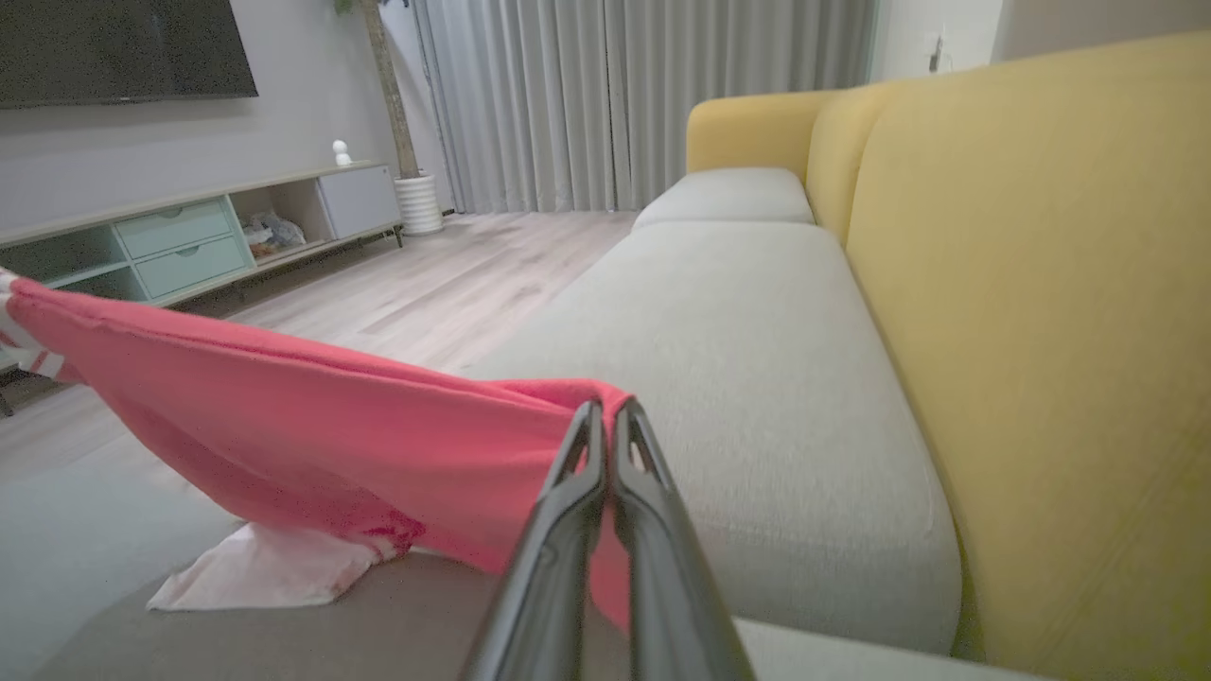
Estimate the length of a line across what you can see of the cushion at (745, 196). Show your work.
Real size ≈ 51.1 cm
Edges: (657, 199), (805, 194)
Size in the image = √((805 − 657)² + (199 − 194)²) = 148 px
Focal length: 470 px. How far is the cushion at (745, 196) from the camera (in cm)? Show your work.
Depth = focal length × real size ÷ size in the image = 470 × 51.1 ÷ 148 = 162.3 cm
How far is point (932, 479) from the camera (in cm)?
40.9
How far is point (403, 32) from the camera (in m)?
3.103
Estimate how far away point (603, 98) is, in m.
3.078
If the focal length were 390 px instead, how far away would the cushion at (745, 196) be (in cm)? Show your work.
Depth = focal length × real size ÷ size in the image = 390 × 51.1 ÷ 148 = 134.7 cm
